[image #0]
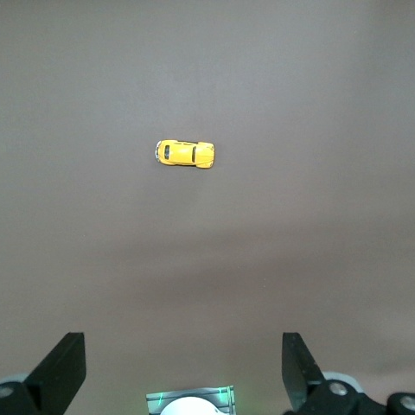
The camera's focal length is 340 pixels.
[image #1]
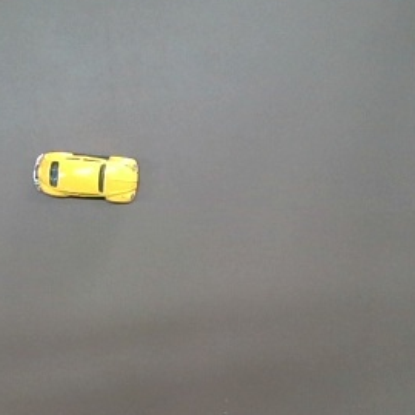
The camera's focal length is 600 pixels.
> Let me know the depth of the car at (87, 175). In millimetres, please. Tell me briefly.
From the lens, the car at (87, 175) is about 624 millimeters away.
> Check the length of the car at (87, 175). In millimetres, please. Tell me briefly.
Judging from the image, the car at (87, 175) is about 112 millimeters long.
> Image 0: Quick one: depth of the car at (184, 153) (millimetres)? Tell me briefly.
The car at (184, 153) appears at a camera distance of 623 millimeters.
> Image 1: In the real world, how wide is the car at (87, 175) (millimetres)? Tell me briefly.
The true width of the car at (87, 175) is 43 millimeters.
